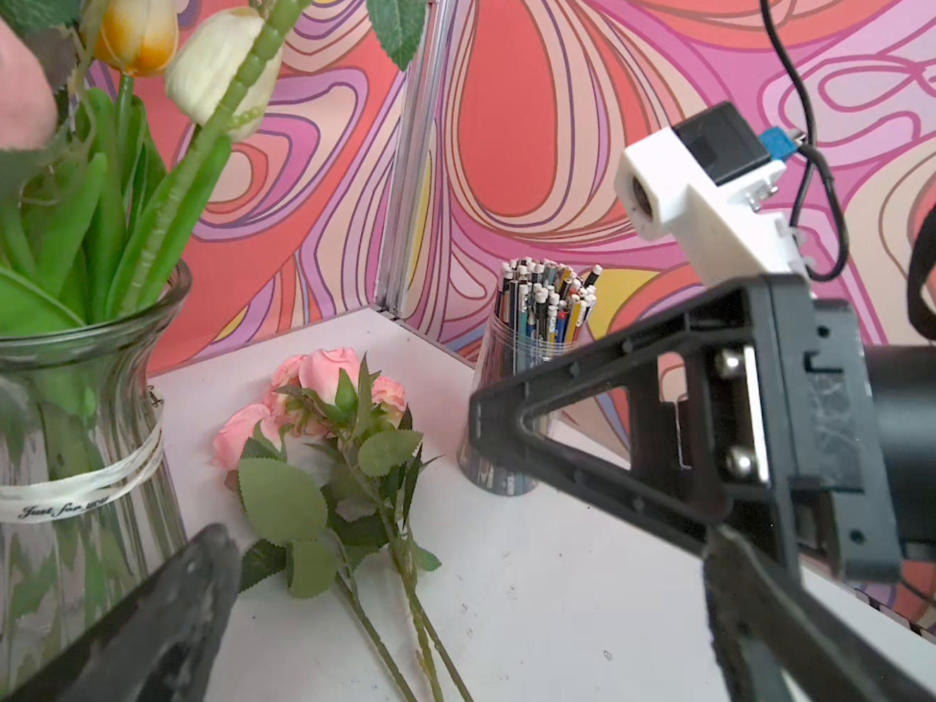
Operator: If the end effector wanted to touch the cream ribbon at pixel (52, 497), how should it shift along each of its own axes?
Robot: left 15.5 centimetres; down 6.0 centimetres; forward 6.3 centimetres
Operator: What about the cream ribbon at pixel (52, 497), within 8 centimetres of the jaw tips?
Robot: nope
